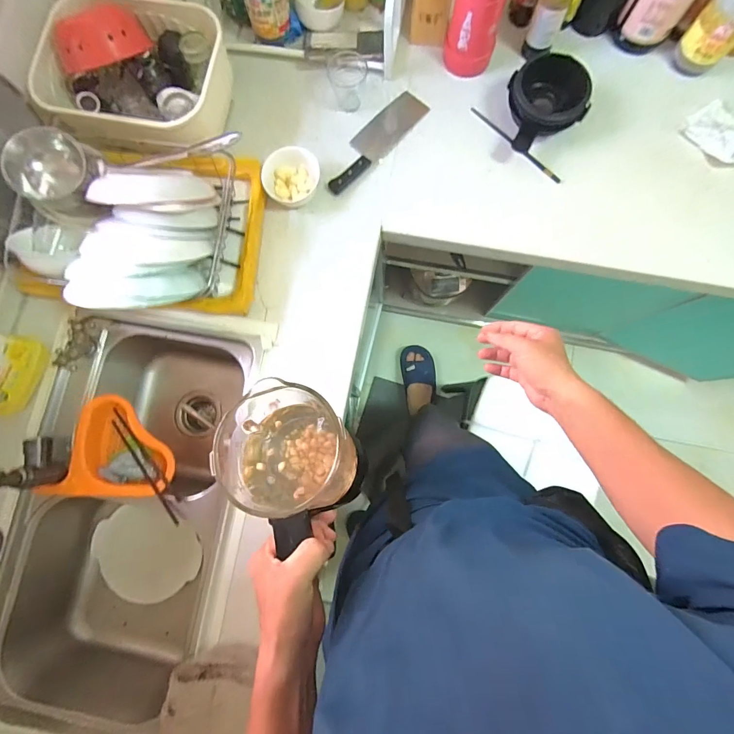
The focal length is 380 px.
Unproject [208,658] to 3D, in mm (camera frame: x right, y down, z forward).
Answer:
(-271, 500, 648)

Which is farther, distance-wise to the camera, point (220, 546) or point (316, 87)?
point (316, 87)

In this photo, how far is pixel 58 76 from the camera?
680 millimetres

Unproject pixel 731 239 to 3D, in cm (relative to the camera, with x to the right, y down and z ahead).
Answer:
(74.6, -26.1, 77.3)

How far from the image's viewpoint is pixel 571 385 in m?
0.437

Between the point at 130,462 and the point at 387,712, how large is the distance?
66.4cm

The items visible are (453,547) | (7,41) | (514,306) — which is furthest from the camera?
(514,306)

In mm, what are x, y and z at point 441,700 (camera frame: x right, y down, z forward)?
(41, 185, 209)

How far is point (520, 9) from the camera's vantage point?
30.52 inches

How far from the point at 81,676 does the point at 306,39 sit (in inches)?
55.35

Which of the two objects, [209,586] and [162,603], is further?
[162,603]

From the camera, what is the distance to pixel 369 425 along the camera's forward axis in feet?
4.650

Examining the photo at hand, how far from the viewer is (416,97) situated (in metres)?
0.778

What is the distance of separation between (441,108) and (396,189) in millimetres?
188

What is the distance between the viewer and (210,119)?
0.707 metres

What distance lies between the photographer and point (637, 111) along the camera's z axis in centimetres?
76.1

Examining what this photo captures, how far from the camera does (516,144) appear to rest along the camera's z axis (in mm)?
700

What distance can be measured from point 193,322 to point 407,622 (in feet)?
2.097

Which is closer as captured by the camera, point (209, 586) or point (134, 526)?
point (209, 586)

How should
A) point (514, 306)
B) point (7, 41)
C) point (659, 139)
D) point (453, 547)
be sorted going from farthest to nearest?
point (514, 306), point (659, 139), point (7, 41), point (453, 547)

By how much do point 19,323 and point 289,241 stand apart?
56.2 centimetres

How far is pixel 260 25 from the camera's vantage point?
73.9 cm

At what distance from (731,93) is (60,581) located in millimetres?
1825
